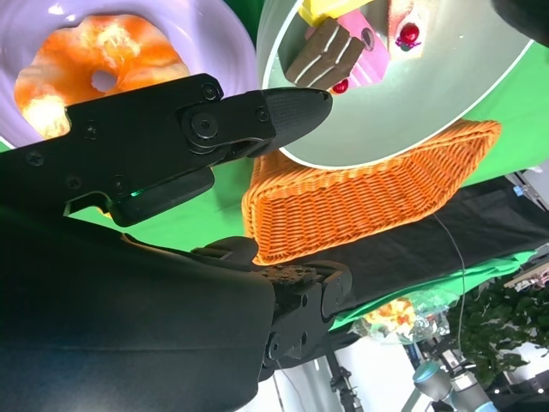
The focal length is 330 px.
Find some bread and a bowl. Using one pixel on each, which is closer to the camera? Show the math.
Bread: pixel (94, 64), depth: about 21.3 cm
Bowl: pixel (429, 112), depth: about 29.0 cm
Depths: 21.3 < 29.0
Closer to the camera: bread
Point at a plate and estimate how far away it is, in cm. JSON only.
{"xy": [206, 34], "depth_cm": 23.8}
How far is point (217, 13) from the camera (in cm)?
22.2
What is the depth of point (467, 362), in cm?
106.1
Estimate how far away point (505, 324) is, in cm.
371.4
